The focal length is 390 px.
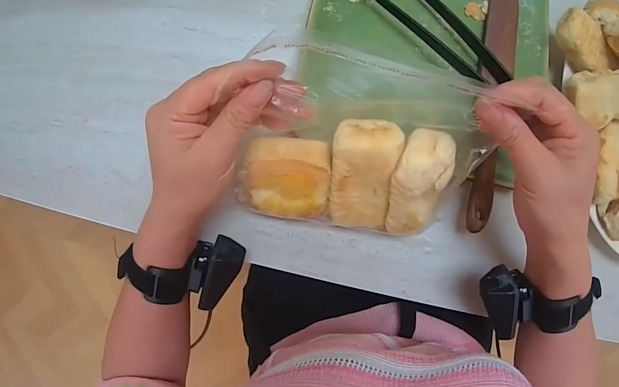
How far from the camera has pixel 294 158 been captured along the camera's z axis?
0.920ft

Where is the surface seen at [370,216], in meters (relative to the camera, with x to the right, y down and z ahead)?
(0.049, 0.018, 0.308)

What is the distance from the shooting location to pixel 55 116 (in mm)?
345

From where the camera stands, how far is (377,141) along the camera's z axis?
262 mm

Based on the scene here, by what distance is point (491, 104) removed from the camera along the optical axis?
21.4 centimetres

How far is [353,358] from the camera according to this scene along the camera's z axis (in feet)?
0.779

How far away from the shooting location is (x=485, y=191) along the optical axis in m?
0.308

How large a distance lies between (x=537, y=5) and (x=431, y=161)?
249mm

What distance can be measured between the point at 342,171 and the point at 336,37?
13.5 cm

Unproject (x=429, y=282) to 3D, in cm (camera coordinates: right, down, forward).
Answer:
(11.4, 8.2, 34.6)

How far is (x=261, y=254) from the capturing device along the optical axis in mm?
343

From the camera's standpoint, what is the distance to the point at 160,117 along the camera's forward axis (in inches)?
9.01

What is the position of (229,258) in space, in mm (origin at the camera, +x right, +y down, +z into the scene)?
(-68, 54, 319)

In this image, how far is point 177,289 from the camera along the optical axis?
30.2 centimetres
